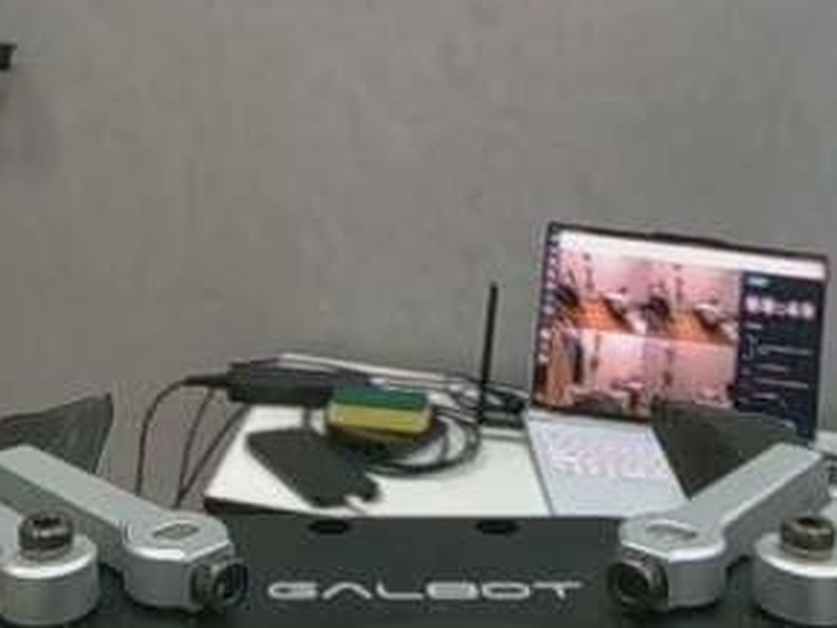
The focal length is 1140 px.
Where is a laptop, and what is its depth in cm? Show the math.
Pixel: (655, 324)
Edges: (535, 366), (818, 394)
Size in the image = √((818 − 535)² + (394 − 366)²) = 284 px
Actual size ≈ 34.8 cm
Distance from the camera = focal length × actual size ÷ size in the image = 1140 × 34.8 ÷ 284 = 139.7 cm
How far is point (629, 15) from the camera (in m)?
1.55
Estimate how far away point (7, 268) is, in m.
1.69
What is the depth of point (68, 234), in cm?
167.3
